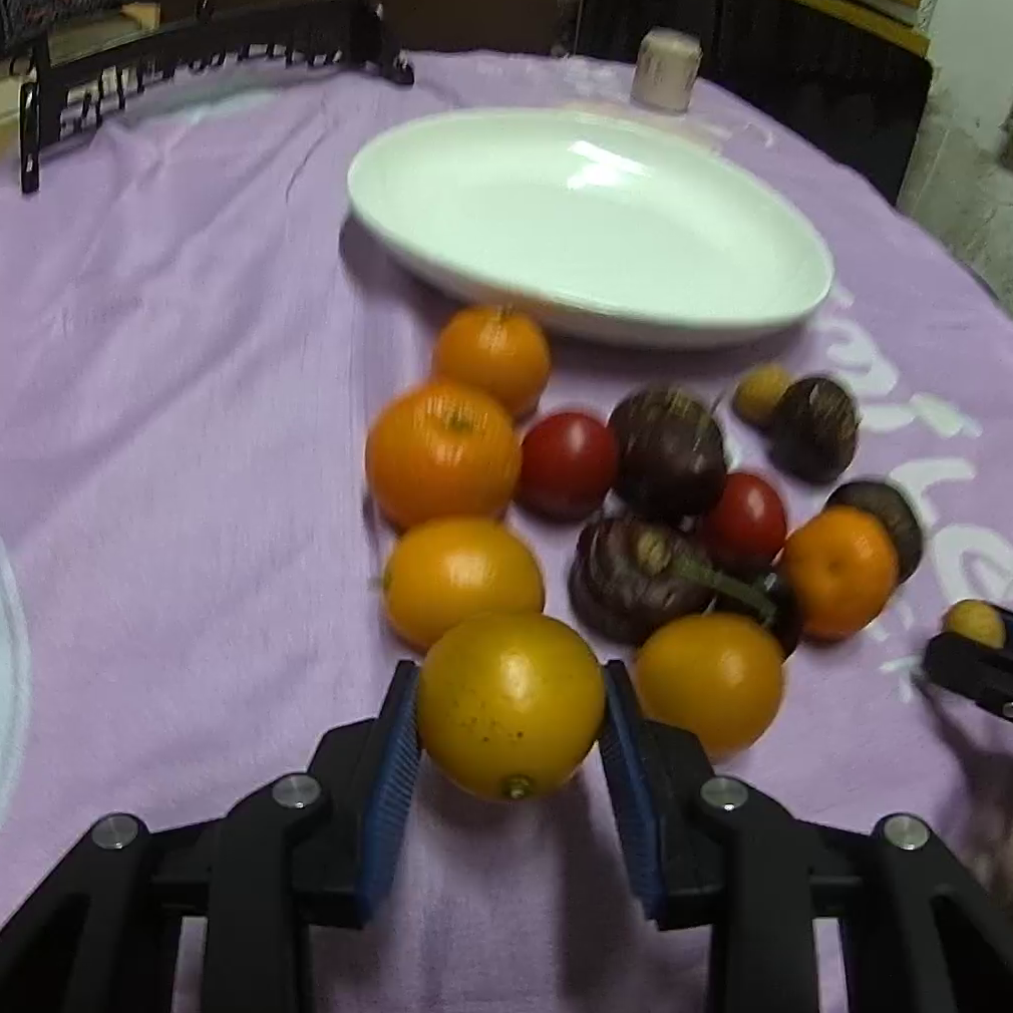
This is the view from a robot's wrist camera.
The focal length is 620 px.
**Does the orange fruit fit in 7 cm of space side to side?**
yes

**camera to the orange fruit distance pls**
about 9.7 cm

